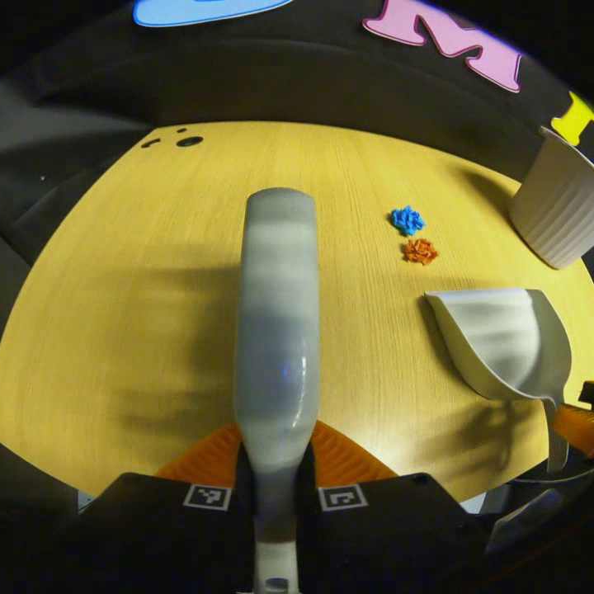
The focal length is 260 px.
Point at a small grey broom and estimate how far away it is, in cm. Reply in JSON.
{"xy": [277, 313], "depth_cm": 10.8}
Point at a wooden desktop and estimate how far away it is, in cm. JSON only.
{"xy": [120, 297], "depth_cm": 23.7}
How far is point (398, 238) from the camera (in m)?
0.287
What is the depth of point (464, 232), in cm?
30.5
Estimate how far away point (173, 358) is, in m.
0.209
